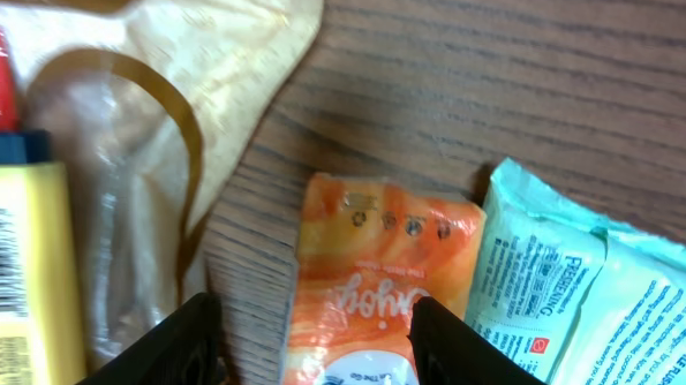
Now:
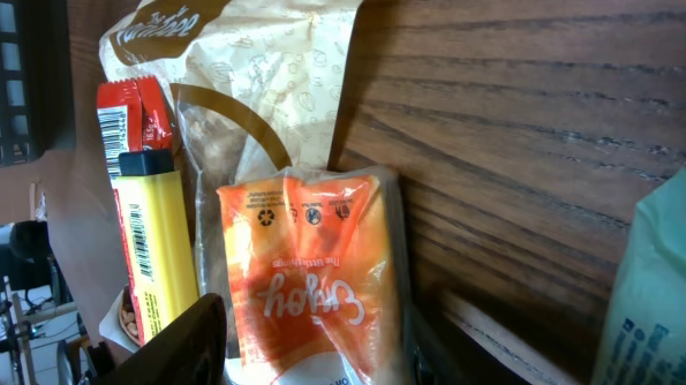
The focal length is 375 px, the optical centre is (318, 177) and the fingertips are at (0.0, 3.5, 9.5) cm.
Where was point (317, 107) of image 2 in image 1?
[248, 102]
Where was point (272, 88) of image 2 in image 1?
[213, 76]
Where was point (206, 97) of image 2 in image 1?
[140, 73]
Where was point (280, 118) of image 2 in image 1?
[207, 108]
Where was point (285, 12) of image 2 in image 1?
[249, 5]
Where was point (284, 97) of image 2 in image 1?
[219, 87]
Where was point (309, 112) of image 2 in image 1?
[239, 106]
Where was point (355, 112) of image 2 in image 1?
[269, 111]
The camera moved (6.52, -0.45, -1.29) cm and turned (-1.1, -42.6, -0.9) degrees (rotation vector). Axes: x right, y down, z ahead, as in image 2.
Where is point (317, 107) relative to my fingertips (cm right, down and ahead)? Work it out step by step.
Match in image 1: (248, 102)
Lens distortion: small
Corrected for the turn = (248, 102) rotated by (1.1, 42.6, 0.9) degrees = (555, 83)
Disparity in x = 555 - 317 = 238 px
Pixels from centre = 555 - 318 = 237 px
Depth = (focal length · move right - pixels from centre · move ahead) / disparity = (375 · 6.52 - 237 · (-1.29)) / 238 = (2445 - (-305.73)) / 238 = 2750.73 / 238 = 11.6 cm
Right of the camera = (x - centre x) · depth / focal length = (317 - 318) · 11.6 / 375 = 0.0 cm
Down from the camera = (y - centre y) · depth / focal length = (107 - 177) · 11.6 / 375 = -2.2 cm
From the fingertips = (right, down, depth) - fingertips = (0.0, -2.2, 11.6) - (0.0, 3.5, 9.5) = (0.0, -5.7, 2.1) cm
If I closed now, would that point be between the fingertips? no
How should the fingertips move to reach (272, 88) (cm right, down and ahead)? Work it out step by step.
Match in image 1: (213, 76)
Lens distortion: small
Corrected for the turn = (213, 76) rotated by (1.1, 42.6, 0.9) degrees = (511, 60)
Disparity in x = 511 - 272 = 239 px
Pixels from centre = 511 - 318 = 193 px
Depth = (focal length · move right - pixels from centre · move ahead) / disparity = (375 · 6.52 - 193 · (-1.29)) / 239 = (2445 - (-248.97)) / 239 = 2693.97 / 239 = 11.3 cm
Right of the camera = (x - centre x) · depth / focal length = (272 - 318) · 11.3 / 375 = -1.4 cm
Down from the camera = (y - centre y) · depth / focal length = (88 - 177) · 11.3 / 375 = -2.7 cm
From the fingertips = (right, down, depth) - fingertips = (-1.4, -2.7, 11.3) - (0.0, 3.5, 9.5) = (-1.4, -6.2, 1.8) cm
If I closed now, would that point be between the fingertips? no
